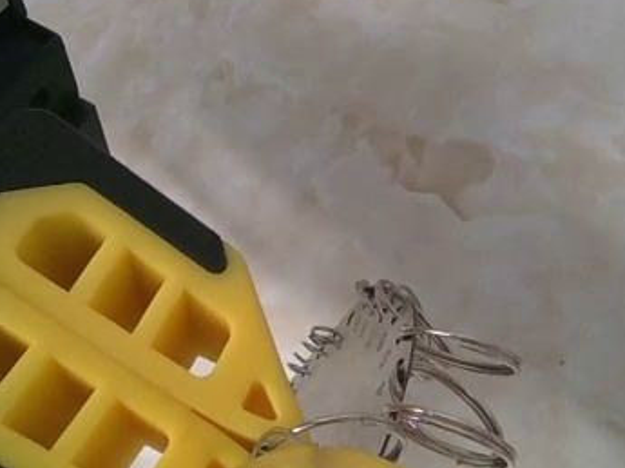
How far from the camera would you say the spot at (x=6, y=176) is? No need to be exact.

around 10 centimetres

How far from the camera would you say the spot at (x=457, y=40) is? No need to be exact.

around 28 centimetres

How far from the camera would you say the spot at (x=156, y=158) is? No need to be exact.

around 35 centimetres

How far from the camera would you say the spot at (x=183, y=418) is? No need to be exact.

around 11 centimetres

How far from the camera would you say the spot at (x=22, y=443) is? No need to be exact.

around 10 centimetres

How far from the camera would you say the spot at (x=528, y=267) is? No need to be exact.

around 22 centimetres

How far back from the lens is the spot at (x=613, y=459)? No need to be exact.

around 19 centimetres

